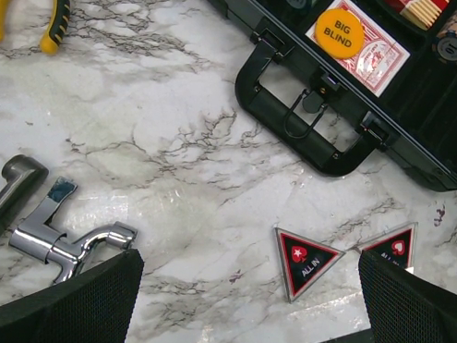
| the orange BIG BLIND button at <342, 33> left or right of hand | right |
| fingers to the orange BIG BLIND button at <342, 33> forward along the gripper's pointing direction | 10 inches |
